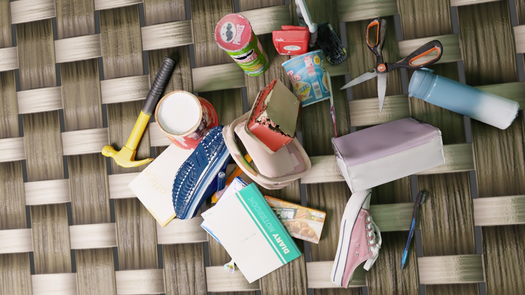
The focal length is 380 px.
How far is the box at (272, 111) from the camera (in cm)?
78.9
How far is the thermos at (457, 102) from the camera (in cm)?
82.1
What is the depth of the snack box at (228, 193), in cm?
90.3
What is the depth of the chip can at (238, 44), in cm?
81.0
